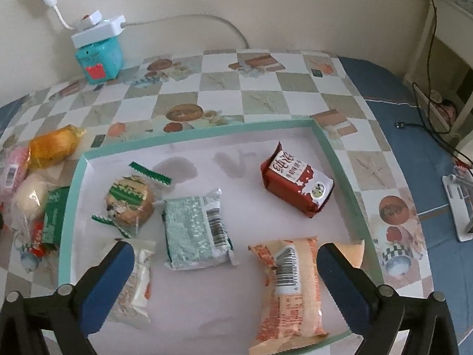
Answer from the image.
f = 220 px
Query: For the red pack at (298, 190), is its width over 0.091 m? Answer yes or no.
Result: no
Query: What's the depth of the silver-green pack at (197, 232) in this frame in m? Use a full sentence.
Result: In this image, the depth of the silver-green pack at (197, 232) is roughly 0.176 m.
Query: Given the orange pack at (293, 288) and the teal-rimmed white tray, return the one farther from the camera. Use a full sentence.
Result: Between the teal-rimmed white tray and the orange pack at (293, 288), the one that lies farther from the camera is the teal-rimmed white tray.
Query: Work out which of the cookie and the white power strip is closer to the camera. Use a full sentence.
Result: Weighing the cookie against the white power strip for camera distance, the nearer is the cookie.
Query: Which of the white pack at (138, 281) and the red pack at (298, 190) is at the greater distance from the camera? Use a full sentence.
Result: Comparing the red pack at (298, 190) and the white pack at (138, 281), the more distant object is the red pack.
